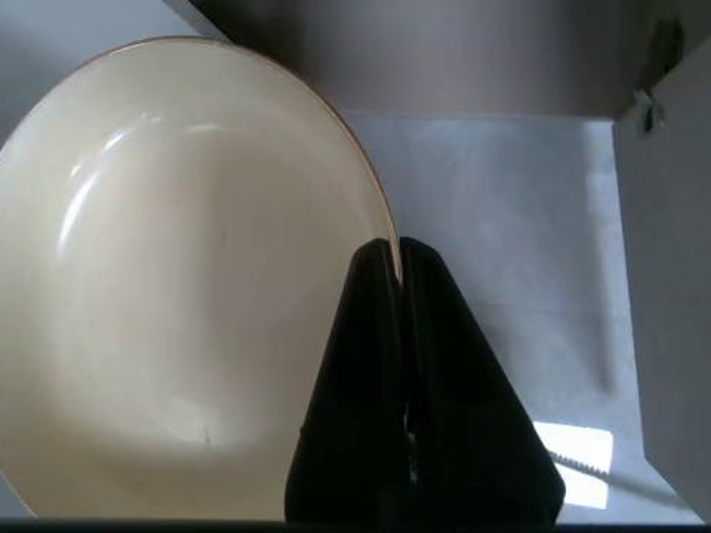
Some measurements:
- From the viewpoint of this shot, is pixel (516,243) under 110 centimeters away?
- Yes.
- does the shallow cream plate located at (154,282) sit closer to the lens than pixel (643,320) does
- Yes.
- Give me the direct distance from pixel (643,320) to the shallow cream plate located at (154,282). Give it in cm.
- They're about 50.6 centimeters apart.
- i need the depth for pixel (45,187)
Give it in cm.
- About 16.5 centimeters from the camera.
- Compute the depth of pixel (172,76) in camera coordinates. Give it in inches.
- Close to 6.0 inches.
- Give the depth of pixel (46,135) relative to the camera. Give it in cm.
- Somewhere near 15.9 centimeters.
